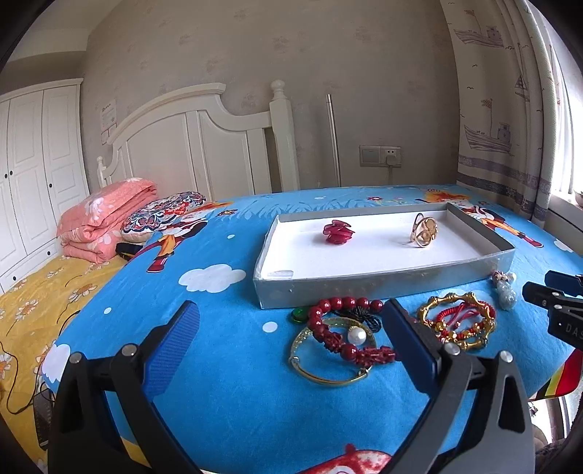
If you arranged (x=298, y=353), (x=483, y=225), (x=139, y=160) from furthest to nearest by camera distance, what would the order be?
(x=139, y=160), (x=483, y=225), (x=298, y=353)

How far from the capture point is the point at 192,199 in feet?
2.51

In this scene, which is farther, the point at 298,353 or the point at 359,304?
the point at 359,304

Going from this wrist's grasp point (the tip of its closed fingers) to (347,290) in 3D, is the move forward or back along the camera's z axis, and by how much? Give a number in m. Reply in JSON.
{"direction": "forward", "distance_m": 0.050}

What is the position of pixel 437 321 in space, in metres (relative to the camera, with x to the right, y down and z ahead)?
(0.118, 0.065, 0.144)

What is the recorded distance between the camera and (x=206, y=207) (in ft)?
1.77

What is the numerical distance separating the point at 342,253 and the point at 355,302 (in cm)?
9.7

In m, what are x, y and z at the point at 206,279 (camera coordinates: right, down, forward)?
(-0.101, 0.047, 0.254)

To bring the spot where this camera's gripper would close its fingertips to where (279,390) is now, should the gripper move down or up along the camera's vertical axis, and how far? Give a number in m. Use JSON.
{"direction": "down", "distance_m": 0.062}

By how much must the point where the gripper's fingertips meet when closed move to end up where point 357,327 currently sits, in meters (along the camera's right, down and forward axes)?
(0.049, 0.030, 0.021)

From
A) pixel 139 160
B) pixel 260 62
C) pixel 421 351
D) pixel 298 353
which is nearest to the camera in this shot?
pixel 421 351

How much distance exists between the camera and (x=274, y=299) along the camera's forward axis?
0.623 ft

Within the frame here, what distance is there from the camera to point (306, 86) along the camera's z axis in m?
0.77

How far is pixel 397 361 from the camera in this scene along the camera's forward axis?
12.6cm

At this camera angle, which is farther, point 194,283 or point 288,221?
point 288,221

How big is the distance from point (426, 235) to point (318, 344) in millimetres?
203

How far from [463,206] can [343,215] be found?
0.972ft

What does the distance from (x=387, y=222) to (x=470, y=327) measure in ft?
0.71

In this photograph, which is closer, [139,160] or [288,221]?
[288,221]

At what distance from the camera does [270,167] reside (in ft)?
3.05

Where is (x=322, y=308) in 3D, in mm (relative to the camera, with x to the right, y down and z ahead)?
(25, 54, 172)

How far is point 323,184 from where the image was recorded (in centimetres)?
92.9

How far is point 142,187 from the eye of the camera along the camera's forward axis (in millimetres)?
1007

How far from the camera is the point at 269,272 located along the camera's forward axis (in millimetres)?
237

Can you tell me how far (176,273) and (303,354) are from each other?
0.21 metres

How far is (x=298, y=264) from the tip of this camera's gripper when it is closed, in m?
0.13

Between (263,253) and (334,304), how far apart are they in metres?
0.09
